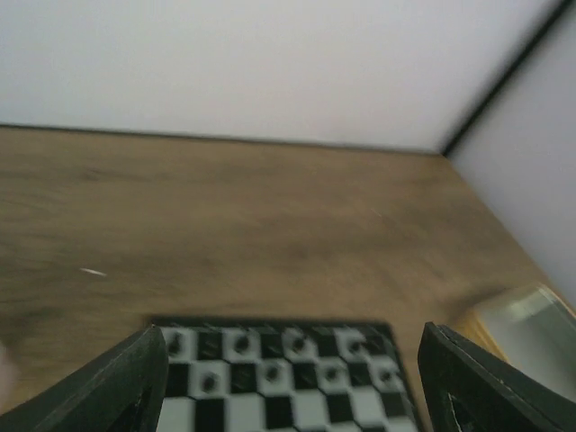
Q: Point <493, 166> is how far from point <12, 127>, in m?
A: 0.886 m
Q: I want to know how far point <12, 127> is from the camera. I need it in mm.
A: 475 mm
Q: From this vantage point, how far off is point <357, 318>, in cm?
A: 44.4 cm
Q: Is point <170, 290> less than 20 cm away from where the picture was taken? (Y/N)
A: N
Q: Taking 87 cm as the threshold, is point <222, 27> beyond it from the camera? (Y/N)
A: N
